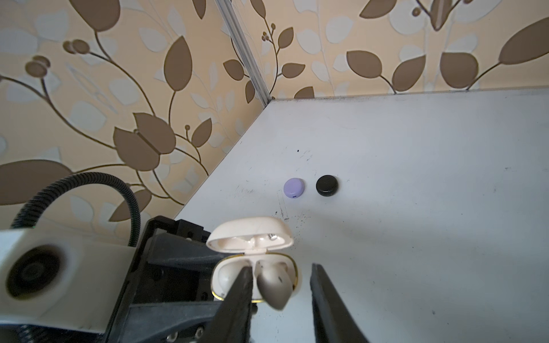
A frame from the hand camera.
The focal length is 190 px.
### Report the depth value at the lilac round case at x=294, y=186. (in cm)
45.7 centimeters

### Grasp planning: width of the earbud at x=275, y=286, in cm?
1.8 centimeters

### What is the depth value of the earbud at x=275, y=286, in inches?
3.8 inches

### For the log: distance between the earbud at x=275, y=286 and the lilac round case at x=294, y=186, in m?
0.363 meters

